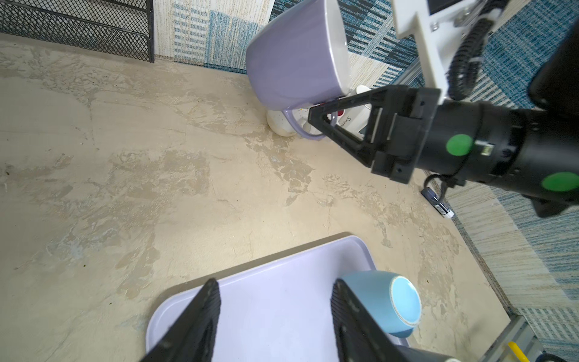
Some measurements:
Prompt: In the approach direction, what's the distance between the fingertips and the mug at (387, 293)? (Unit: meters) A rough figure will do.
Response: Roughly 0.12m

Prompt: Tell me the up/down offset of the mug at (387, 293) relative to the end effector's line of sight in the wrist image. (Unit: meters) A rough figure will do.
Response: Down 0.17m

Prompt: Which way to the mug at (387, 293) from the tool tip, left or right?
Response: Right

